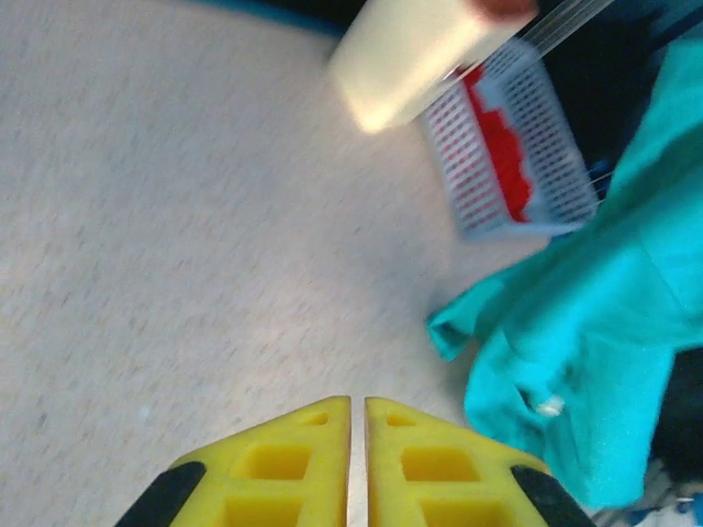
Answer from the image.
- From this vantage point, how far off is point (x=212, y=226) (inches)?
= 15.9
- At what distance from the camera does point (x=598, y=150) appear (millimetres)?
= 711
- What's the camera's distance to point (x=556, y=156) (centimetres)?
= 70.8
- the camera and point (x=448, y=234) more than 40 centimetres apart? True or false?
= true
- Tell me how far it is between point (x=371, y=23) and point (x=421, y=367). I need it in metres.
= 0.394
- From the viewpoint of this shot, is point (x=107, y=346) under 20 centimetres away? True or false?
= false
